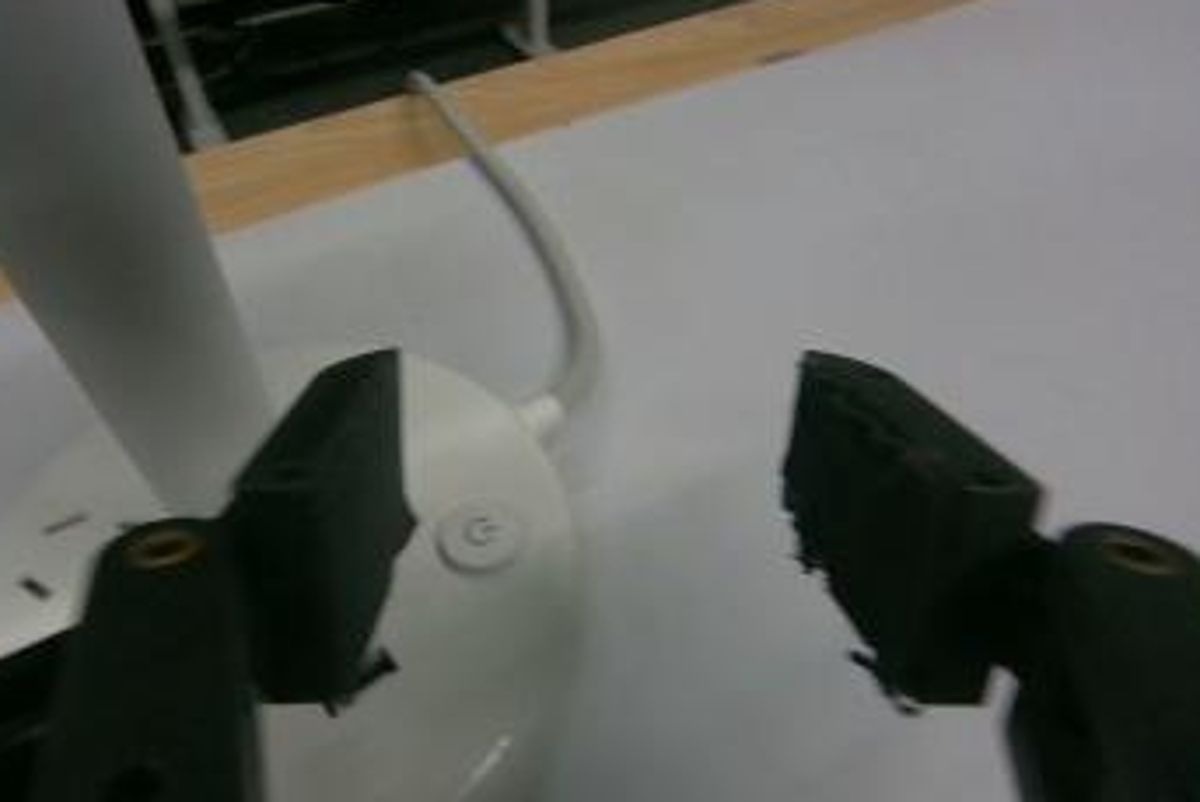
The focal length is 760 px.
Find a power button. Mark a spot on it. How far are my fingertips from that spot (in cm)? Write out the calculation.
Where the fingertips would meet: pixel (597, 425), depth ≈ 11.2 cm
Power button: pixel (481, 534), depth ≈ 14.1 cm
Ahead = object depth − fingertip depth = 14.1 − 11.2 = 2.9 cm
Right of the fingertips ≈ -1.9 cm
Down from the fingertips ≈ 2.2 cm
Distance = √(ahead² + right² + down²) = √(2.9² + (-1.9)² + 2.2²) = 4.1 cm
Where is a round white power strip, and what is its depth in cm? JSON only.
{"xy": [442, 737], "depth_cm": 11.9}
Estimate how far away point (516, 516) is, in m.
0.144
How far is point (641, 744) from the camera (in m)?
0.143
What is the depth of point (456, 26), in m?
1.715
